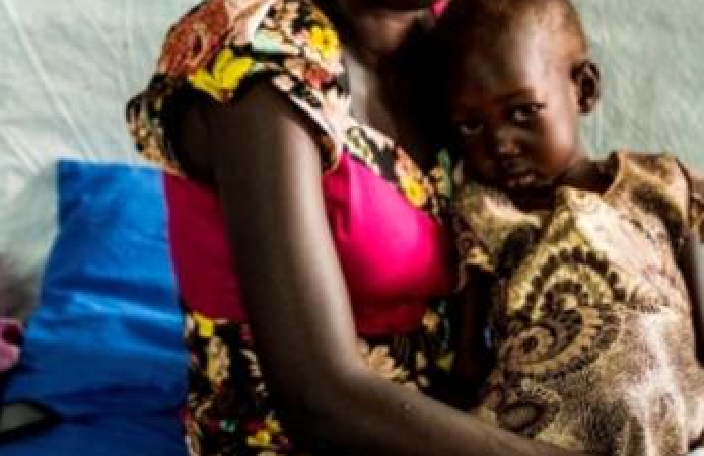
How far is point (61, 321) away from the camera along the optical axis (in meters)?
1.64

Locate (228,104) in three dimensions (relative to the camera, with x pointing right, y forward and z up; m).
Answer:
(-0.12, 1.10, 0.11)

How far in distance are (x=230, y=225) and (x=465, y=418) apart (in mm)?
275

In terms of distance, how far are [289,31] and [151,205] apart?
664 mm

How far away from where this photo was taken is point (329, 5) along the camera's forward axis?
4.25 ft

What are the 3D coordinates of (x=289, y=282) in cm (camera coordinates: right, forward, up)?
(-6, 107, -5)

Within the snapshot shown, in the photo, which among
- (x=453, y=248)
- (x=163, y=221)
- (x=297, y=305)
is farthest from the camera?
(x=163, y=221)

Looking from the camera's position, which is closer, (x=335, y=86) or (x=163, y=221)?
(x=335, y=86)

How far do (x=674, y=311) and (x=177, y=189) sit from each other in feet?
1.73

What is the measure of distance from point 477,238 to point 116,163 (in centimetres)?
75

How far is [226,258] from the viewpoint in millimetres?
1209

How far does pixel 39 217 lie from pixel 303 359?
90 centimetres

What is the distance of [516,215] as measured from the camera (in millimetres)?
1279

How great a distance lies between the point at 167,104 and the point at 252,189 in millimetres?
137

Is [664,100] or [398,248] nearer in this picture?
[398,248]

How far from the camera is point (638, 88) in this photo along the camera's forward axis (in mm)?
1830

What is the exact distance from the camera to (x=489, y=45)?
1289mm

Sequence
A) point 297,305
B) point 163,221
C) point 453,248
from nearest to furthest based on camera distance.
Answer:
point 297,305, point 453,248, point 163,221

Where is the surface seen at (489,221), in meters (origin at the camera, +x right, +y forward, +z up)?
(0.14, 1.27, 0.01)

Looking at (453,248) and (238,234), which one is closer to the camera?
(238,234)

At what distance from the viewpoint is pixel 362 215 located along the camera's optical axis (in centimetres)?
116

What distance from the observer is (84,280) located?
5.57 ft

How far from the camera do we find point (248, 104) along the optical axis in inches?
43.2
